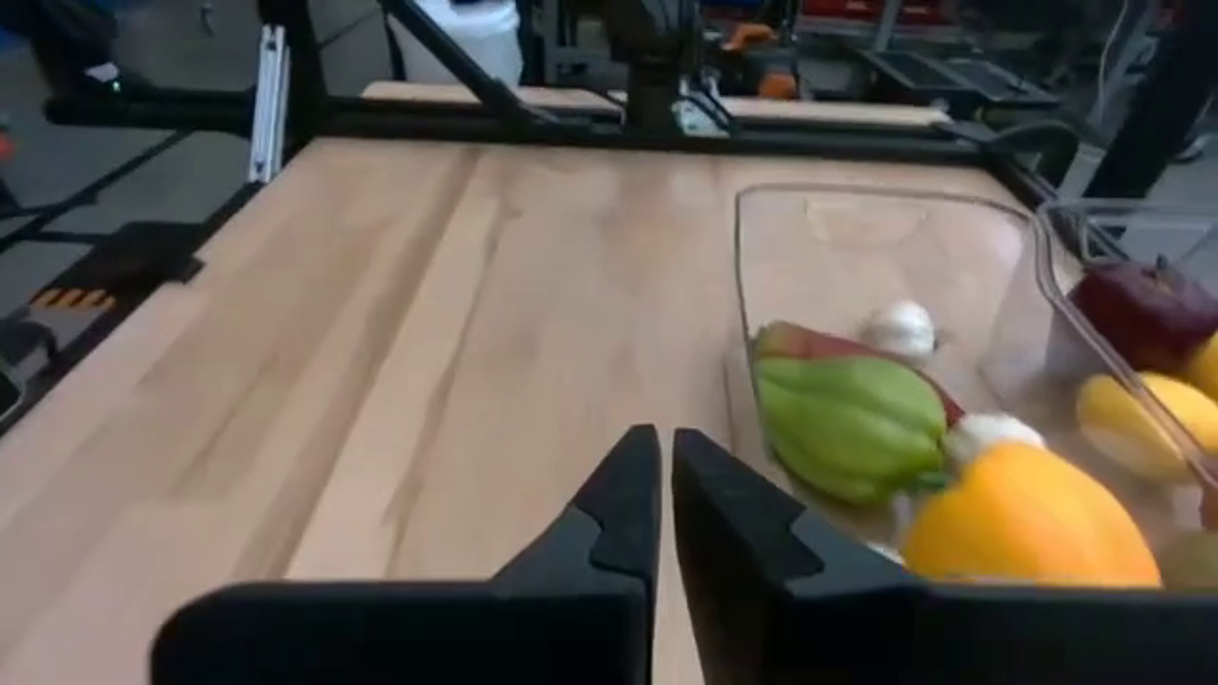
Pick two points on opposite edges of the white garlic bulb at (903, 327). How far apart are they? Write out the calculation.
Real size ≈ 3.8 cm
Endpoints: (872, 315), (935, 341)
Size in the image = √((935 − 872)² + (341 − 315)²) = 68 px
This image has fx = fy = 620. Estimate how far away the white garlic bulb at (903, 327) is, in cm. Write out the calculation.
Depth = focal length × real size / size in the image = 620 × 3.8 / 68 = 34.6 cm
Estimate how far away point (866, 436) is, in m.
0.281
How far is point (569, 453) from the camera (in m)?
0.338
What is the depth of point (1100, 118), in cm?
311.9
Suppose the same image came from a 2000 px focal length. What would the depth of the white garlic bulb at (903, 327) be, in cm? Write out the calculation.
Depth = focal length × real size / size in the image = 2000 × 3.8 / 68 = 111.8 cm
